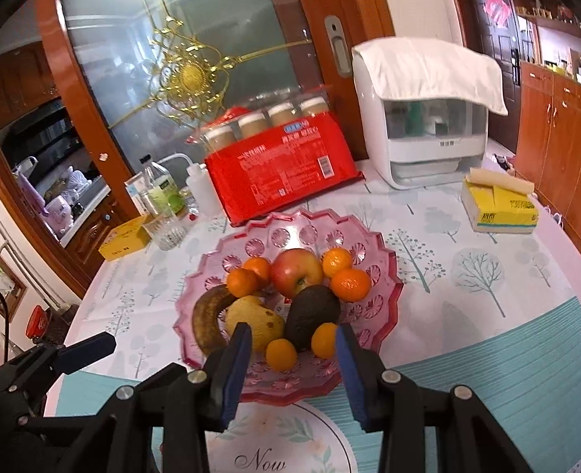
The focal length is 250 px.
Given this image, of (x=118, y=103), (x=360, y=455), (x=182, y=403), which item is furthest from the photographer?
(x=118, y=103)

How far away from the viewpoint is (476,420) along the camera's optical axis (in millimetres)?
45

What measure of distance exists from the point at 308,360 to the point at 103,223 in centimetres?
167.8

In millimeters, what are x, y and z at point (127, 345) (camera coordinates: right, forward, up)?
(-295, 347, -186)

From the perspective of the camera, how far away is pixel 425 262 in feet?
1.060

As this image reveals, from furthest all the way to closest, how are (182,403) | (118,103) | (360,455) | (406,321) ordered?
1. (118,103)
2. (406,321)
3. (360,455)
4. (182,403)

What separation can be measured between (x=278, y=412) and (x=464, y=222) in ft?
1.335

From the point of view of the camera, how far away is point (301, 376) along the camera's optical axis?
216mm

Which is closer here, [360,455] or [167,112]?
[360,455]

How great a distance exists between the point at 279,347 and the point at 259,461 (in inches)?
5.34

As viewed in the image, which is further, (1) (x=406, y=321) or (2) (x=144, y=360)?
(2) (x=144, y=360)

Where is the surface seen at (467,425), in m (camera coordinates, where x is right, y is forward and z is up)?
(0.053, 0.043, -0.054)

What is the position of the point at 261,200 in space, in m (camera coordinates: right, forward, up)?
(-0.055, 0.475, 0.070)

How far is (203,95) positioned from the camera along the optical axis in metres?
0.524

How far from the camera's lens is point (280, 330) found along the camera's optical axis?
0.856 feet

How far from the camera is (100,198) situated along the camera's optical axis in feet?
4.336

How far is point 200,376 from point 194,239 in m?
0.493

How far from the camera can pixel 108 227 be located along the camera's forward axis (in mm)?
1366

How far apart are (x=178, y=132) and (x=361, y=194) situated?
1.674 ft

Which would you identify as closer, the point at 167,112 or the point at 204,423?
the point at 204,423

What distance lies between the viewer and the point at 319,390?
6.94 inches

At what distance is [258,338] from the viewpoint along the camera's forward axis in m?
0.246

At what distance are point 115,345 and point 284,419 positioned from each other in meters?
0.189
